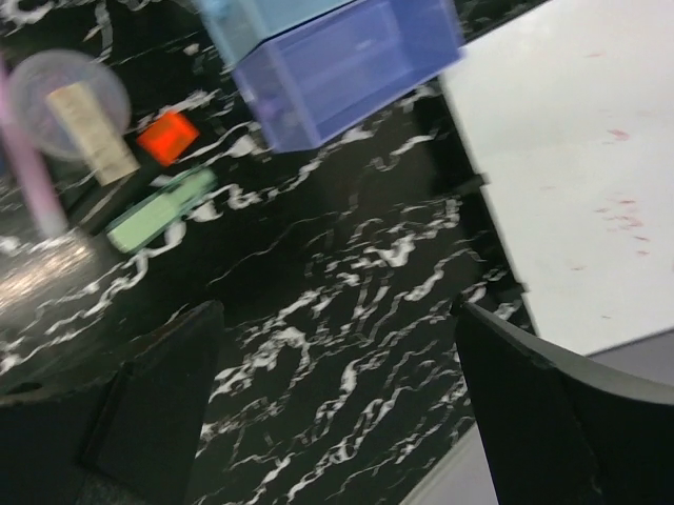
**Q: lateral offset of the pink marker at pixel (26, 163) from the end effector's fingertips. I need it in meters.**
left by 0.194

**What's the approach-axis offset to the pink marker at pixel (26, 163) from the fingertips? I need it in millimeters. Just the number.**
128

